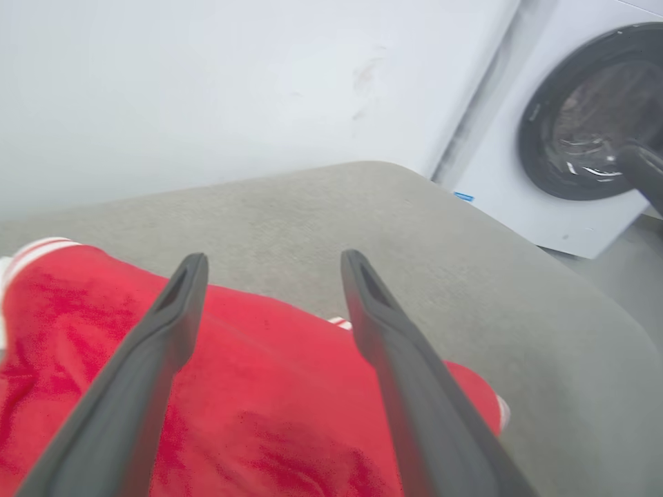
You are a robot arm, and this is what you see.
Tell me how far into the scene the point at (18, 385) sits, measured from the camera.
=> about 6.1 inches
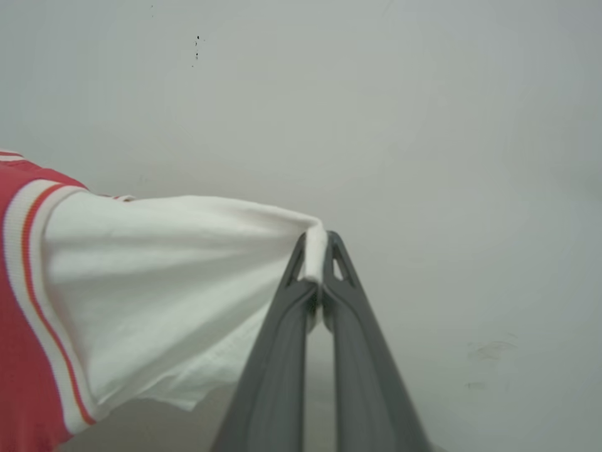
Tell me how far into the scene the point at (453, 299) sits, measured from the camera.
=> about 19.3 inches
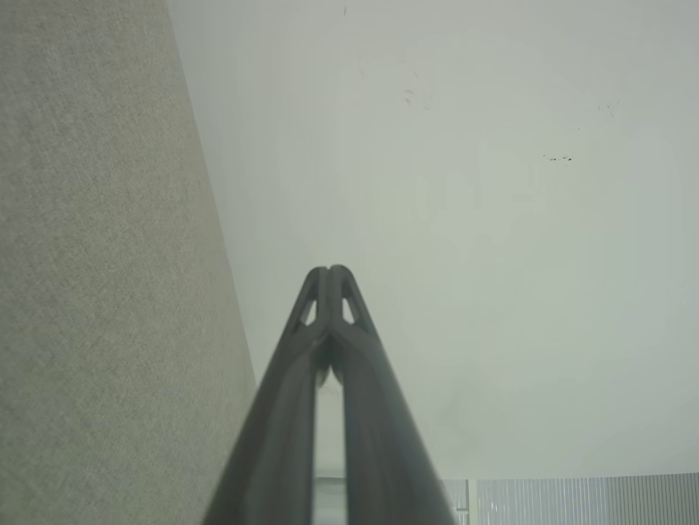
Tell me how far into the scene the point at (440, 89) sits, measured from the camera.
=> about 19.4 inches
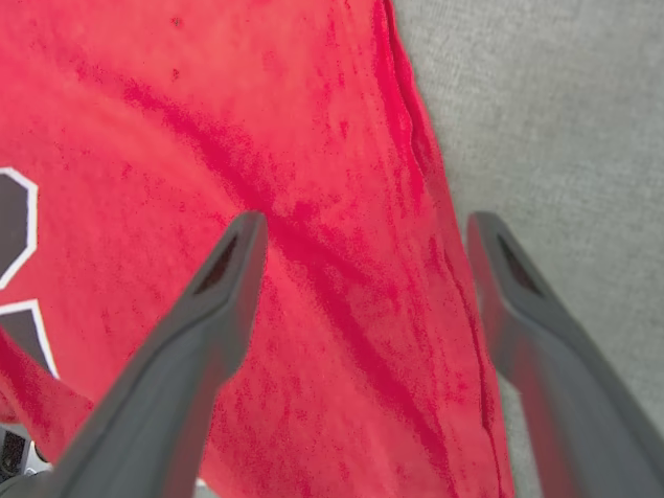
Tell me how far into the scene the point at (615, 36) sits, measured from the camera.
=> about 6.1 inches
